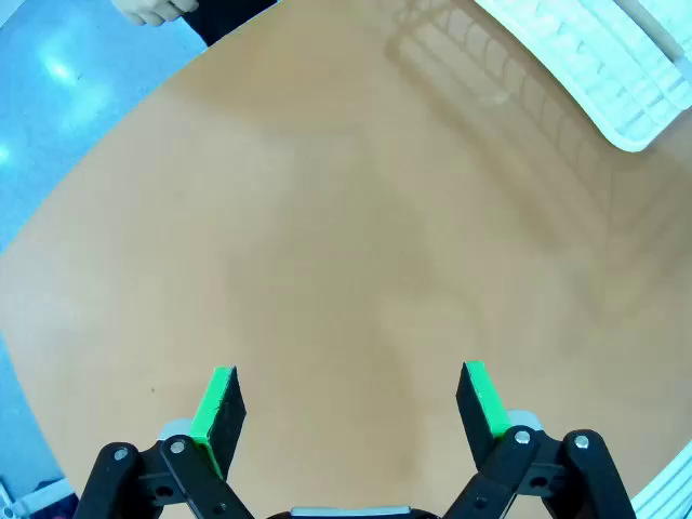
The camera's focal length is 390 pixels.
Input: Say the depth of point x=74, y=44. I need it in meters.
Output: Approximately 1.371 m.
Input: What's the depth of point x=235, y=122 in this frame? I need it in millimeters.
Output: Approximately 326 mm.
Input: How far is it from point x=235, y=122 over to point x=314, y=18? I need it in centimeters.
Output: Approximately 13.1 cm.
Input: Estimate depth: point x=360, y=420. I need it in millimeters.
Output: Approximately 287 mm.
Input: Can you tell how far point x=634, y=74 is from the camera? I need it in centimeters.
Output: Approximately 28.3 cm.
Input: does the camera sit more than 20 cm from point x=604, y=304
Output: Yes.
